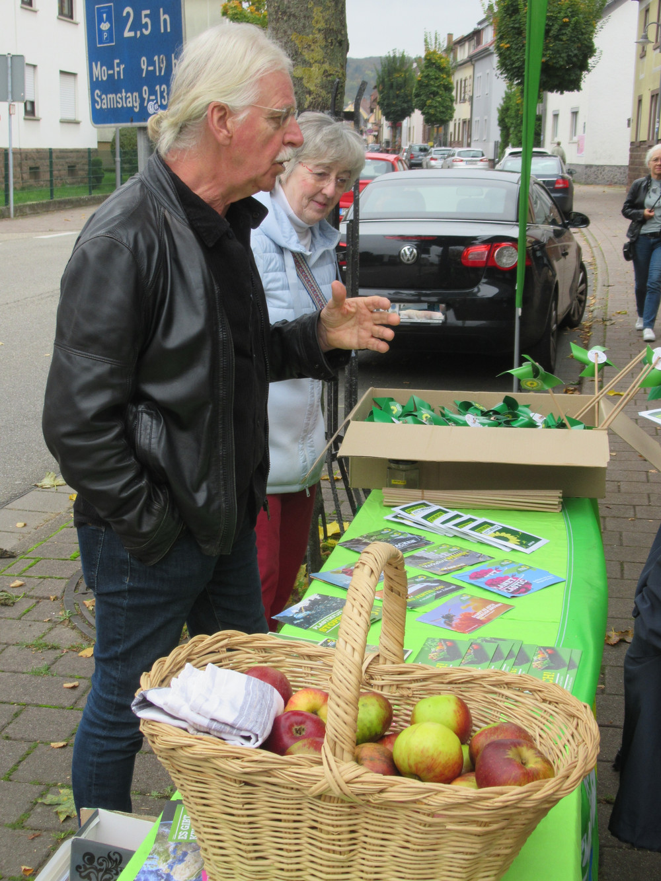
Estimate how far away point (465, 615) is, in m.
2.055
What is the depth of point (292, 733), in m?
1.247
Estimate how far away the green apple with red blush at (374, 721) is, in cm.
131.3
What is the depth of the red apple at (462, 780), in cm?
119.8
